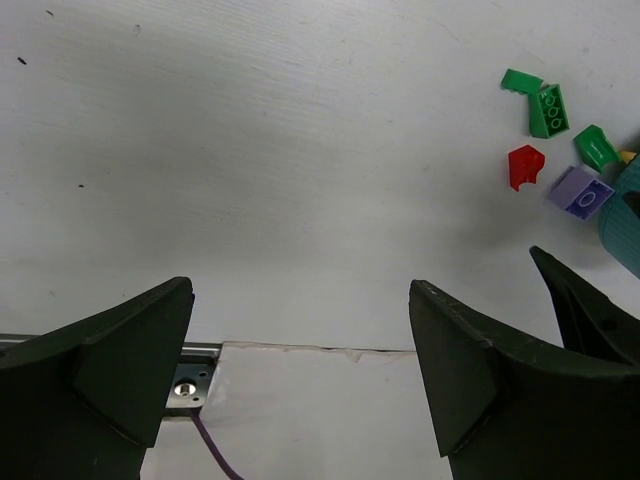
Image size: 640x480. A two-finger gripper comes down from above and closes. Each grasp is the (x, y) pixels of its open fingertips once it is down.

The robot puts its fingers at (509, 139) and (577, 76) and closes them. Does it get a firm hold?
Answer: Yes

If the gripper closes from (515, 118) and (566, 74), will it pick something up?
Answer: Yes

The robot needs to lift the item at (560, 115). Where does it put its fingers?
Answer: [[500, 130], [586, 68]]

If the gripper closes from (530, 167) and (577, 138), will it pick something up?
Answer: No

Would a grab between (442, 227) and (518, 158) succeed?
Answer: No

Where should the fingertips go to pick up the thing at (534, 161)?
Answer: [[481, 200], [564, 128]]

